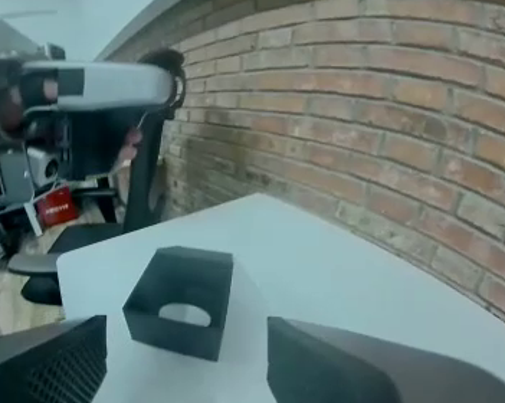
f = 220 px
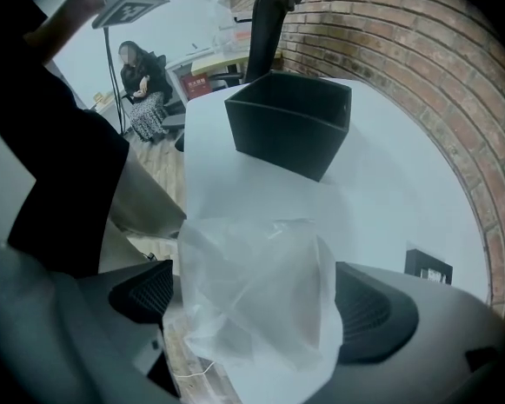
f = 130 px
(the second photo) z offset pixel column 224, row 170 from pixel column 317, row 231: 4 centimetres
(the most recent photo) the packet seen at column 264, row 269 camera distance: 11 centimetres
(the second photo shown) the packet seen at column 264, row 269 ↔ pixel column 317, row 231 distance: 6 centimetres
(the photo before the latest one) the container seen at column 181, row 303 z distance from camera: 30 centimetres
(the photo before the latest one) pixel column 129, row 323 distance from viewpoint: 20 centimetres
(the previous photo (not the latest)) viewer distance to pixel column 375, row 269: 44 centimetres
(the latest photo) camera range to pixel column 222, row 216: 14 centimetres
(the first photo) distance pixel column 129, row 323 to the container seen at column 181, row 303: 11 centimetres
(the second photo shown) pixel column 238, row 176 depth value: 16 centimetres
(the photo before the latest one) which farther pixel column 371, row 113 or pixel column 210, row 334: pixel column 371, row 113
